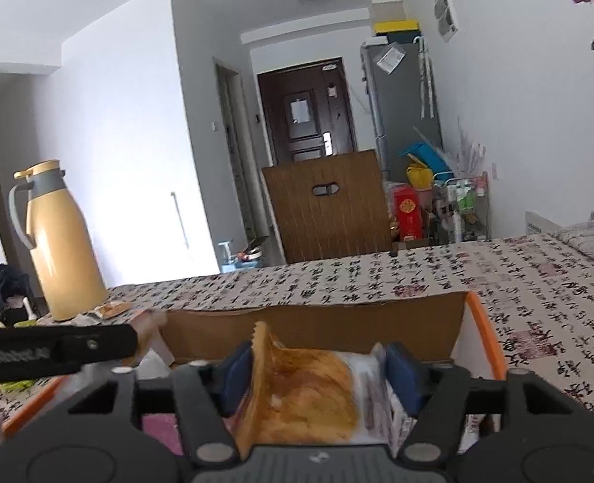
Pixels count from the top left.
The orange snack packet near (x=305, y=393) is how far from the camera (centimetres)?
11.0
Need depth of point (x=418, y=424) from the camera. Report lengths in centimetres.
6.1
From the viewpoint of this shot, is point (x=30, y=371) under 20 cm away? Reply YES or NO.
YES.
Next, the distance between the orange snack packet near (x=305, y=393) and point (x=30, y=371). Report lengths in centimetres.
9.8
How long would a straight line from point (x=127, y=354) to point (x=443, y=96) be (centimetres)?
279.5
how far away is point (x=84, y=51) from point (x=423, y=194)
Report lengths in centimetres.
321.8
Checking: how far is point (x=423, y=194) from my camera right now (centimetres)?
208.1
